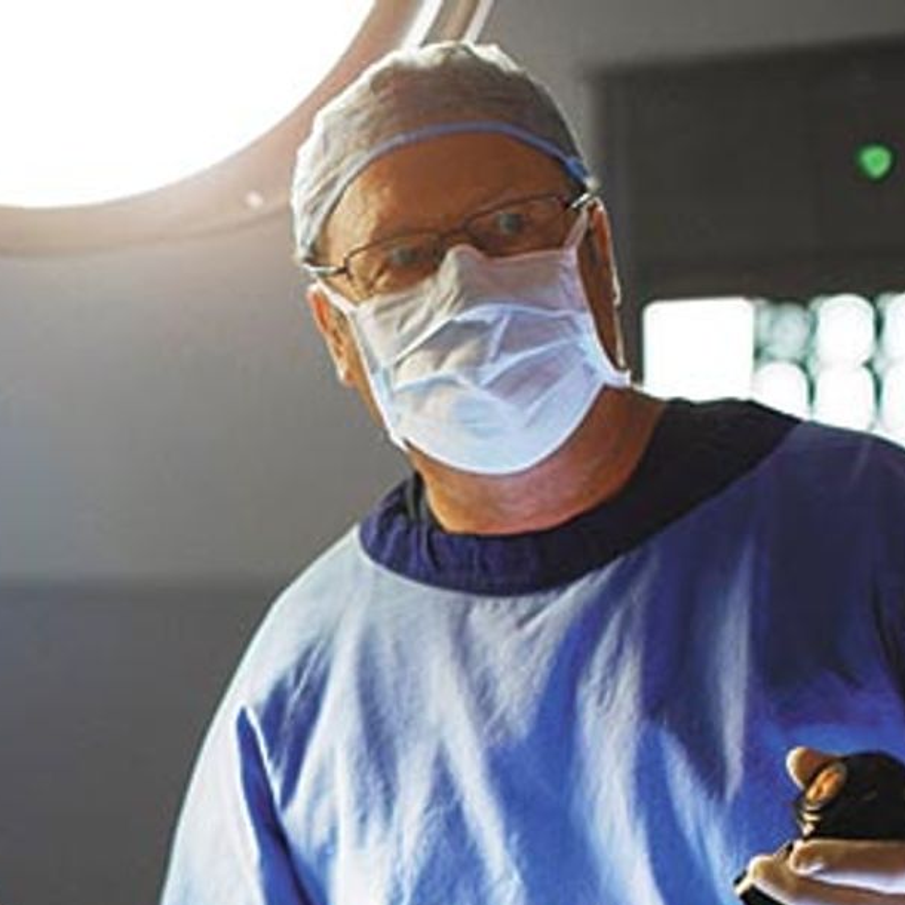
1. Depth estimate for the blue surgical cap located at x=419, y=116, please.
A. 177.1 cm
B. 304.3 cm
A
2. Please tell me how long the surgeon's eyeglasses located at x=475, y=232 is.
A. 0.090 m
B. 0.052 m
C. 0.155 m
C
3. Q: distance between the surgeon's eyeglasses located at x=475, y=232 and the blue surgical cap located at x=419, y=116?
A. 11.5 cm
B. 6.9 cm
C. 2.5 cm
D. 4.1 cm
B
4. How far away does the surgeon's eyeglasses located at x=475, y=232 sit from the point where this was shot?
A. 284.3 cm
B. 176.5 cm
B
